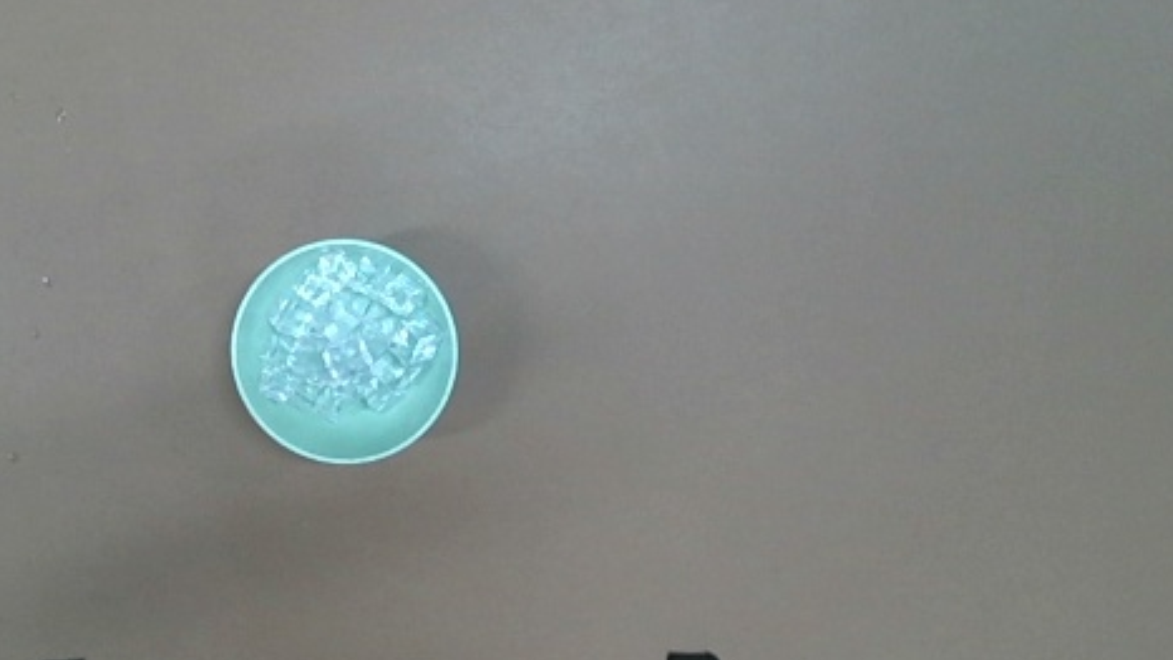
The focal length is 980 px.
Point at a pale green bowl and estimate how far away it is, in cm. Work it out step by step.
Pixel: (368, 434)
Edge pixels: (232, 351), (456, 351)
Size in the image = 456 - 232 = 224 px
Real size ≈ 13.4 cm
Distance from the camera = focal length · real size / size in the image = 980 · 13.4 / 224 = 58.6 cm
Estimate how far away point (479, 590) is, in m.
0.641
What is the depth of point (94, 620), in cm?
64.7
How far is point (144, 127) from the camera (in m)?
0.612
